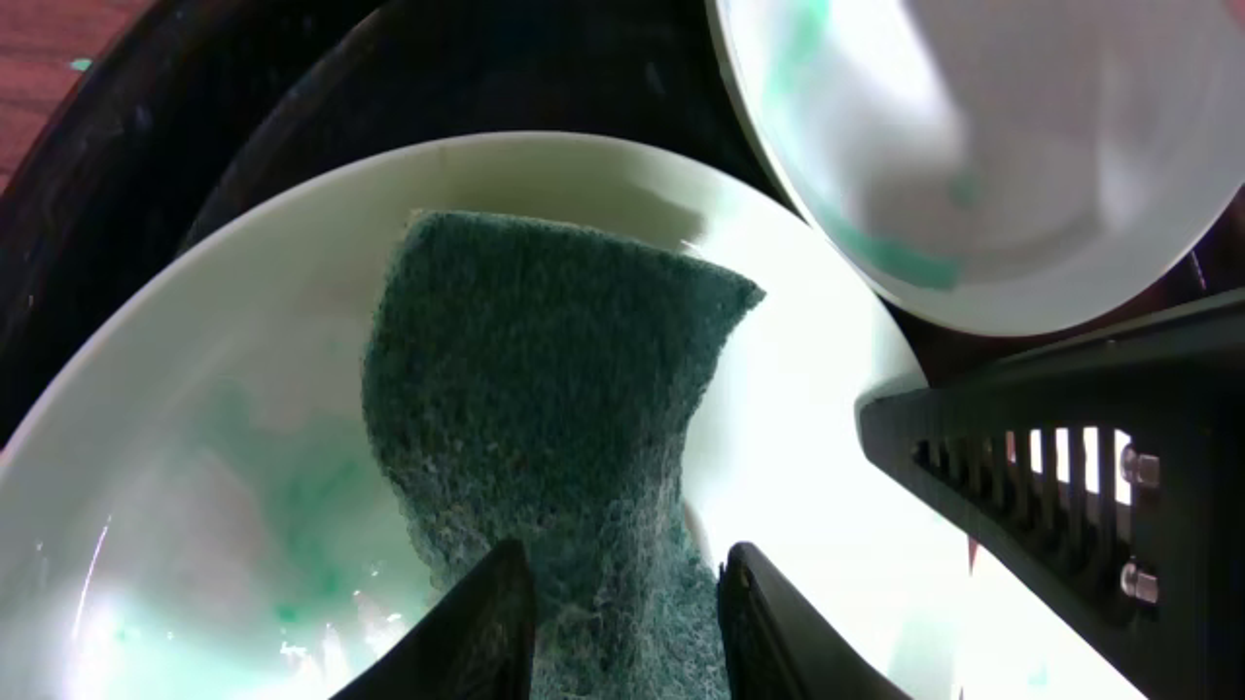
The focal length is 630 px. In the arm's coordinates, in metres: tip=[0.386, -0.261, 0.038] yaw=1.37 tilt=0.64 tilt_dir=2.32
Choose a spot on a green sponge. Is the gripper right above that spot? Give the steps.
Green sponge: at (547, 428)
Spot straight below the gripper: (567, 535)
Offset right in the image: about -0.004 m
Offset up in the image: about 0.021 m
Image right, in the arm's axes = (cos(yaw), sin(yaw)) = (cos(1.37), sin(1.37)) = (0.199, 0.980)
Image up, in the arm's axes = (-sin(yaw), cos(yaw)) = (-0.980, 0.199)
Move = offset right * image right + offset up * image up = -0.004 * (0.199, 0.980) + 0.021 * (-0.980, 0.199) = (-0.021, 0.000) m
New position = tip + move = (0.386, -0.261) + (-0.021, 0.000) = (0.365, -0.261) m
Length of the move = sqrt((-0.021)^2 + 0.000^2) = 0.021 m
Lined up (within 0.02 m)? 0.021 >= 0.02, so no
